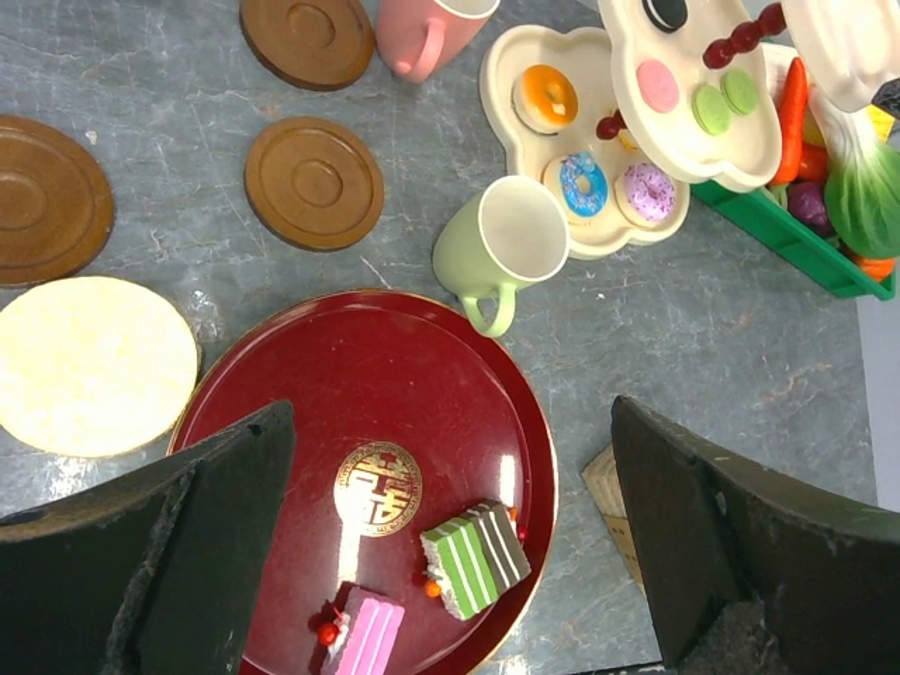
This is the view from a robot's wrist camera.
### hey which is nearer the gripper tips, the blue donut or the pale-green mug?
The pale-green mug.

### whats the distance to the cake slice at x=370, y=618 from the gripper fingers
28.8 centimeters.

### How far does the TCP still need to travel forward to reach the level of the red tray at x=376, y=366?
18.6 centimeters.

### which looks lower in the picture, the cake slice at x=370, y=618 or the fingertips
The cake slice at x=370, y=618.

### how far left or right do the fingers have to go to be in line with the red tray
6.2 centimeters left.

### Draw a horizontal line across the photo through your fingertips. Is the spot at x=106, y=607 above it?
No.

